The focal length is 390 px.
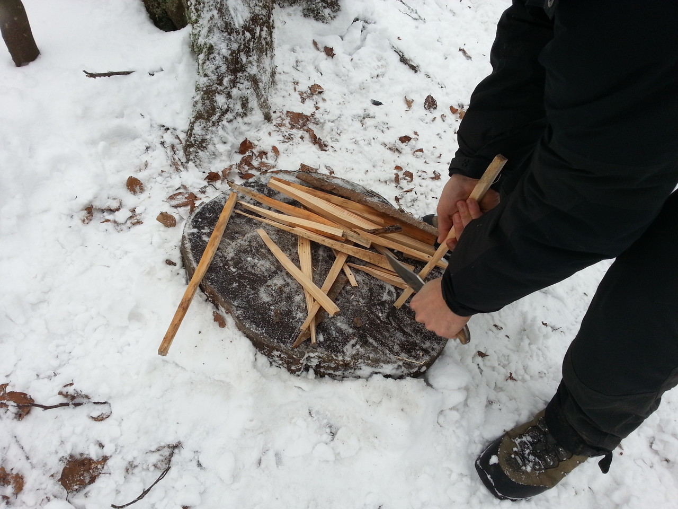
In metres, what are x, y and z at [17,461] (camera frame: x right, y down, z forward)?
(-1.35, 0.87, 1.63)

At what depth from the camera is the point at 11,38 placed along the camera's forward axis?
2469mm

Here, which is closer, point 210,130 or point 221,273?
point 221,273

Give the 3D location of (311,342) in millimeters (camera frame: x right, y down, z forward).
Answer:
(-132, 418, 1848)

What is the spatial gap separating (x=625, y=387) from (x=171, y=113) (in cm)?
299

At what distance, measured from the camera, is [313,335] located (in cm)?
183

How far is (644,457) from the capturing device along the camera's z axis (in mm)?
2133

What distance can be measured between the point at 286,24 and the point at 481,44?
235 cm

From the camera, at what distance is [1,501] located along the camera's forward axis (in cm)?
154

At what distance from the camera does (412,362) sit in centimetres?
188

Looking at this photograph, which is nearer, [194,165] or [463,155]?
[463,155]

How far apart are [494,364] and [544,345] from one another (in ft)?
1.36

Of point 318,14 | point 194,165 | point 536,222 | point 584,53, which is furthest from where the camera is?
point 318,14

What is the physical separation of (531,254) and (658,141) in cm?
42

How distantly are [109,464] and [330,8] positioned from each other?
13.0 feet

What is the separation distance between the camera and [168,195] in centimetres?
247

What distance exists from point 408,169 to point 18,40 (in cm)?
280

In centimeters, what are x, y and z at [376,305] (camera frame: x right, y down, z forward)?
(19, 26, 199)

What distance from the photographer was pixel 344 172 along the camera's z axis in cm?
297

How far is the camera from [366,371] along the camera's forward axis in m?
1.92

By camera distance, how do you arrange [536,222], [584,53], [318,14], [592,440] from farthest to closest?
[318,14] > [592,440] > [536,222] > [584,53]

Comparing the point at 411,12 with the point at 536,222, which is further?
the point at 411,12

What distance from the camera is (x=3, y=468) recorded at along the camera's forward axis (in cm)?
161
